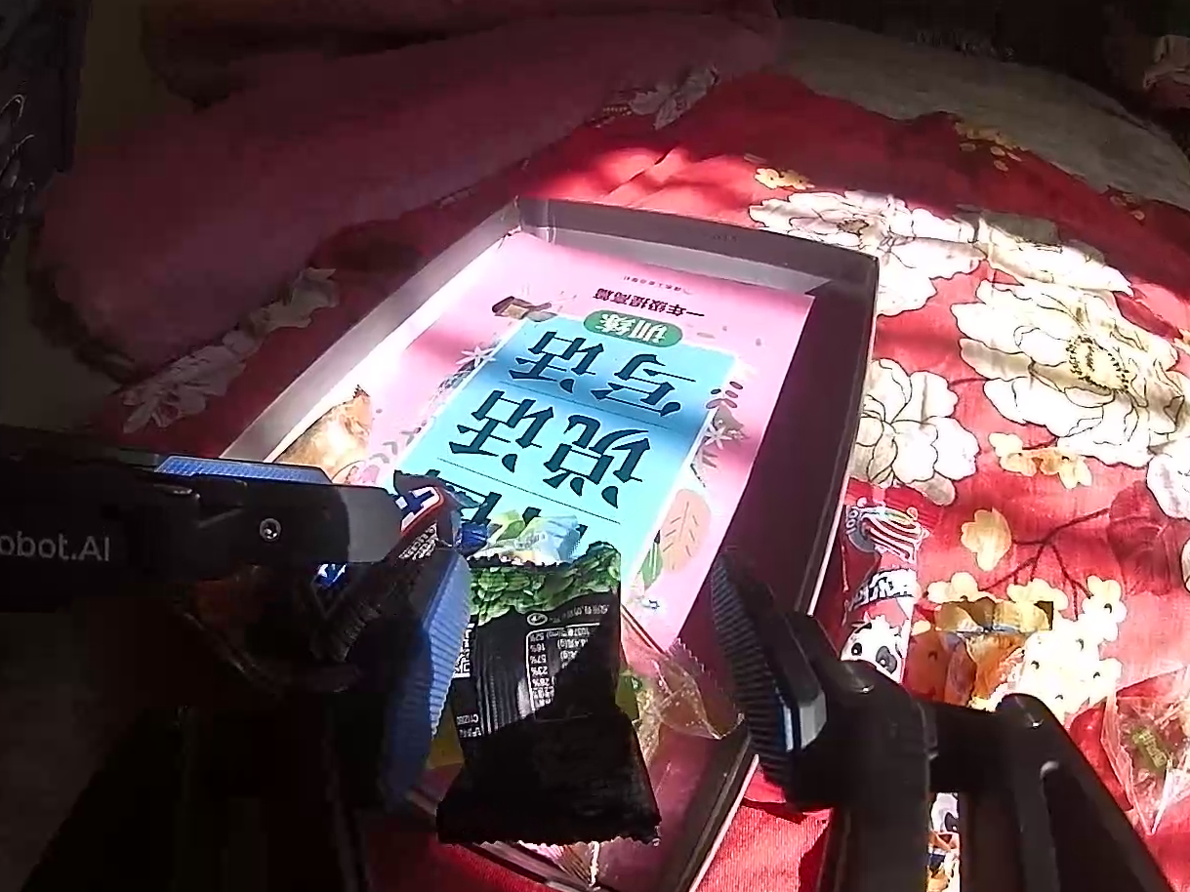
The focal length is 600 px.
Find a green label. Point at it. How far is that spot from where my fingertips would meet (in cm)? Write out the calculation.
Where the fingertips would meet: pixel (599, 572), depth ≈ 12.9 cm
Green label: pixel (638, 329), depth ≈ 29.1 cm
Forward = object depth - fingertip depth = 29.1 - 12.9 = 16.2 cm
Right of the fingertips ≈ 2.1 cm
Down from the fingertips ≈ -7.4 cm
Straight-line distance = sqrt(forward^2 + right^2 + down^2) = sqrt(16.2^2 + 2.1^2 + (-7.4)^2) = 17.9 cm
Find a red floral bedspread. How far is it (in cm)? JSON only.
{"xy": [1104, 316], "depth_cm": 25.3}
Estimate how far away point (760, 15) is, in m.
0.776
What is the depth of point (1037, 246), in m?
0.326
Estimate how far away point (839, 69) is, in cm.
80.8
